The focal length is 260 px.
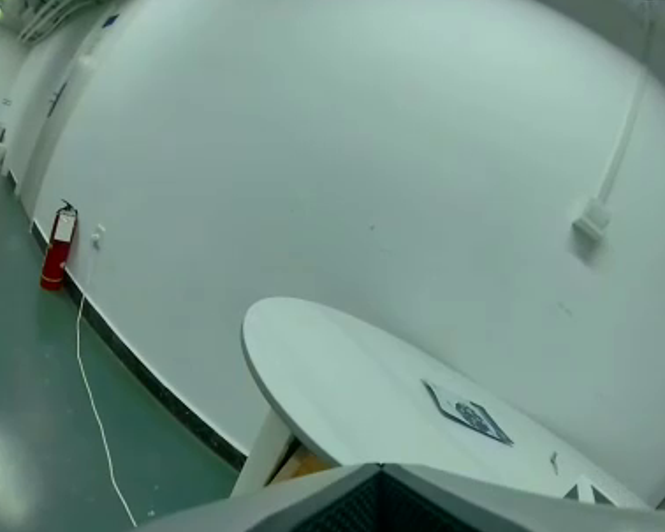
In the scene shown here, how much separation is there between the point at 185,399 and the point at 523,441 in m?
1.08

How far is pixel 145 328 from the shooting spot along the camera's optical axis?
978 mm

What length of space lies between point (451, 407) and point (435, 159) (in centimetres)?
65.6

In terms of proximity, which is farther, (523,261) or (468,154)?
(468,154)

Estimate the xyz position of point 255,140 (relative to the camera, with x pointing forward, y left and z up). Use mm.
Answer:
(899, 260, 429)

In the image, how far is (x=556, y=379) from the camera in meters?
0.53

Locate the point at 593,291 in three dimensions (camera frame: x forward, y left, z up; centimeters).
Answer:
(53.3, -71.6, -2.9)

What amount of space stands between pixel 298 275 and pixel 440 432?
0.62m

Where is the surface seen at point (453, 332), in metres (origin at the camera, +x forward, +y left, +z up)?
(0.640, -0.319, -0.167)

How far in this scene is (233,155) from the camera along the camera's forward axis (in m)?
0.92

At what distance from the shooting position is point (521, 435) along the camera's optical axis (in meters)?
0.34

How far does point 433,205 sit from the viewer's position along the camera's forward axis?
700 millimetres

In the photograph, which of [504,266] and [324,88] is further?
[324,88]

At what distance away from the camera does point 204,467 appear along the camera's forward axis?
721 mm

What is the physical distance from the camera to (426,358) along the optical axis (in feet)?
1.90

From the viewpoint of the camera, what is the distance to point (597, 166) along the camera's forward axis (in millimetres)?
569

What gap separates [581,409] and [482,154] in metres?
0.80

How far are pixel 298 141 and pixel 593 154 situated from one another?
903 millimetres

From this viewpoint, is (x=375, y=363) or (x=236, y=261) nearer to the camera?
(x=375, y=363)

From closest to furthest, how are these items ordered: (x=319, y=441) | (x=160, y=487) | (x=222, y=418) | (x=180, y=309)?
(x=319, y=441), (x=160, y=487), (x=222, y=418), (x=180, y=309)

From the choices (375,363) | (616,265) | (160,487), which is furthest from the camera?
(160,487)

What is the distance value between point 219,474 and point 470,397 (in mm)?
869

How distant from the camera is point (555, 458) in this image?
303 mm
